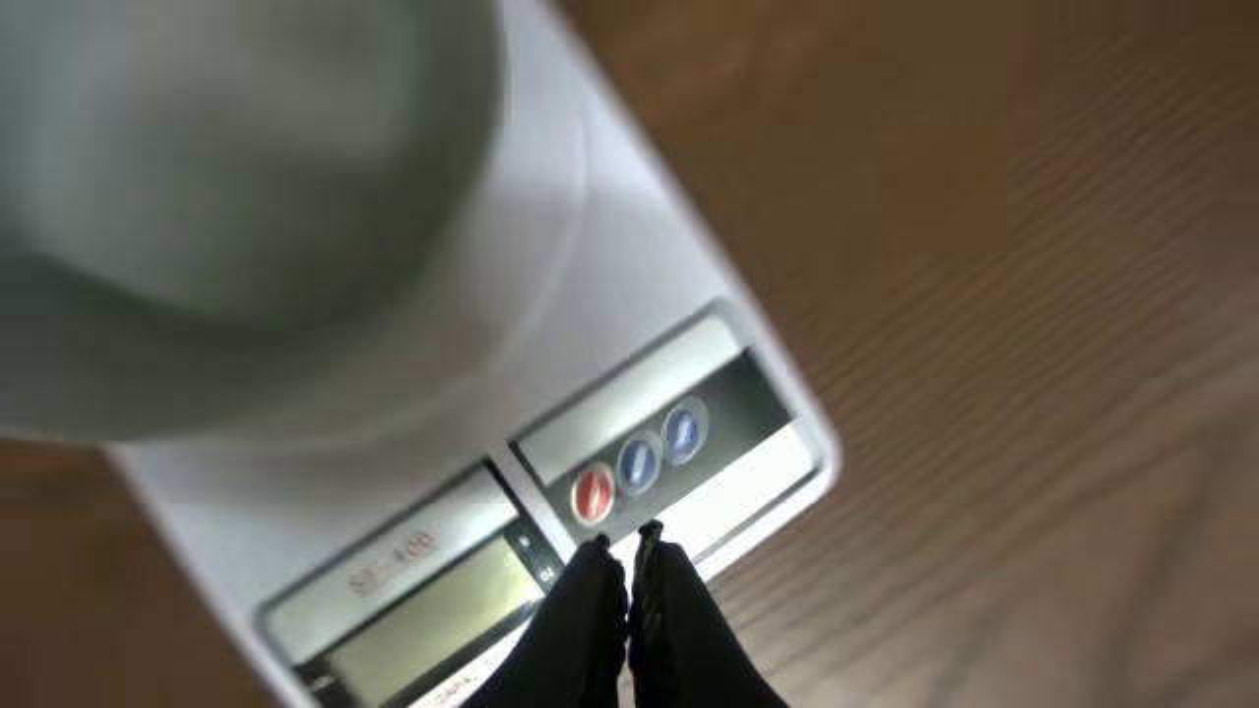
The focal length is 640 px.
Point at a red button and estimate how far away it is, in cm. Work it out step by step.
Location: (593, 494)
Edges: (593, 465), (593, 526)
Size in pixels = 526 − 465 = 61 px
Physical size ≈ 1.6 cm
Distance from the camera = focal length × physical size ÷ size in pixels = 640 × 1.6 ÷ 61 = 16.8 cm
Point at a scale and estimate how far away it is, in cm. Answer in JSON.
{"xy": [669, 295], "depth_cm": 17.1}
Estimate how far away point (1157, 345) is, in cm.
20.9
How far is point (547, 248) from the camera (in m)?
0.16
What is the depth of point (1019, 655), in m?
0.20
